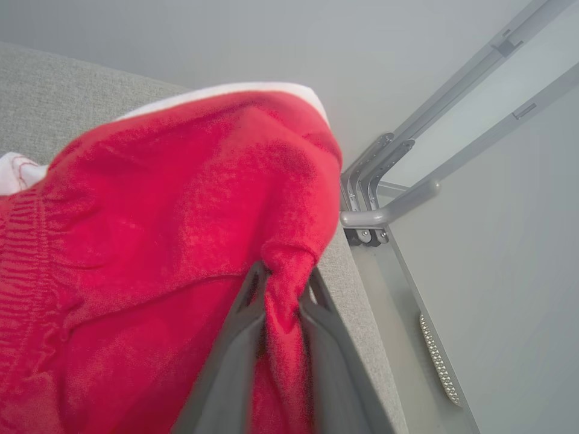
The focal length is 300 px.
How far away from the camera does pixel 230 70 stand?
0.495m

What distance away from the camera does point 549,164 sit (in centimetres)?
49.2

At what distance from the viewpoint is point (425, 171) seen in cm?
77.8

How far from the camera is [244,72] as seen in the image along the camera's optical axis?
50.4cm

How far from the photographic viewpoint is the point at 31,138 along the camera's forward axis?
0.159m

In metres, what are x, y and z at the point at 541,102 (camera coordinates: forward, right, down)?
(0.509, 0.428, -0.194)

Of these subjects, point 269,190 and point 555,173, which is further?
point 555,173

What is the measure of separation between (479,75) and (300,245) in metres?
0.673

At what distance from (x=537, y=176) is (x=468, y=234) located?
15.5cm

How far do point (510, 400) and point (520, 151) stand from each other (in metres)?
0.433

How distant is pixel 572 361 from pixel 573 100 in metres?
0.400

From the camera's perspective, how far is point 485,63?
0.561 m

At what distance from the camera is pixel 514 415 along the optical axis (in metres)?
0.503

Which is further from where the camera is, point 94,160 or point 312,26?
point 312,26

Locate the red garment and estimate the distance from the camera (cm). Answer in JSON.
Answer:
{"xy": [165, 199], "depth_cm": 10.5}

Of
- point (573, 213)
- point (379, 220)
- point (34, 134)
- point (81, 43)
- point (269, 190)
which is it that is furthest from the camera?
point (379, 220)

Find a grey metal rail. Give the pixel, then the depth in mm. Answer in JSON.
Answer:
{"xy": [394, 211], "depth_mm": 747}

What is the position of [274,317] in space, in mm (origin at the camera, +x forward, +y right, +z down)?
(74, -4, 25)

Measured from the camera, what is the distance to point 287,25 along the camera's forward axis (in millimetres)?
447
